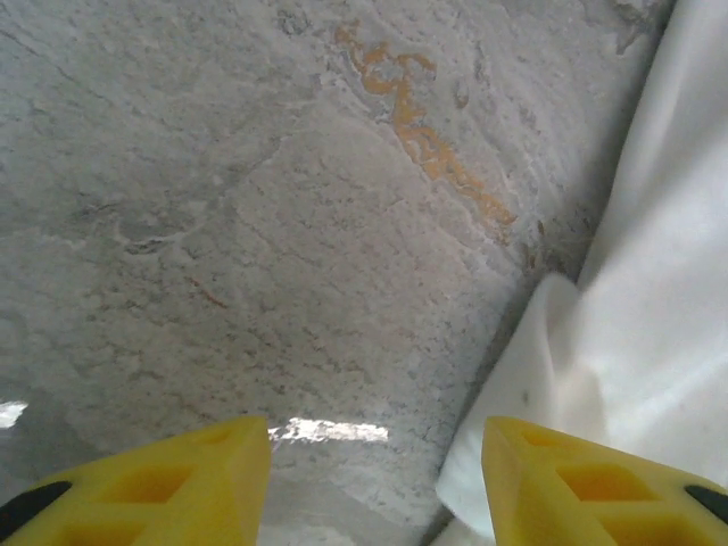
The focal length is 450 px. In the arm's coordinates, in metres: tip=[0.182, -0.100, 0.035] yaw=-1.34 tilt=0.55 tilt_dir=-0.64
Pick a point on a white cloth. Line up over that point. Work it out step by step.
White cloth: at (615, 358)
Going straight down, the gripper lands at: (334, 399)
Offset right in the picture ≈ 0.098 m
Offset up in the picture ≈ -0.001 m
Picture right, in the arm's axes = (cos(yaw), sin(yaw)) = (cos(-1.34), sin(-1.34)) = (0.229, -0.973)
Picture up, in the arm's axes = (-sin(yaw), cos(yaw)) = (0.973, 0.229)
Move = offset right × picture right + offset up × picture up = 0.098 × (0.229, -0.973) + (-0.001) × (0.973, 0.229) = (0.021, -0.096) m
Target = tip + move = (0.182, -0.100) + (0.021, -0.096) = (0.203, -0.196) m
Distance to move = √(0.021² + (-0.096)²) = 0.098 m
Lined up already (within 0.02 m)? 0.098 ≥ 0.02, so no
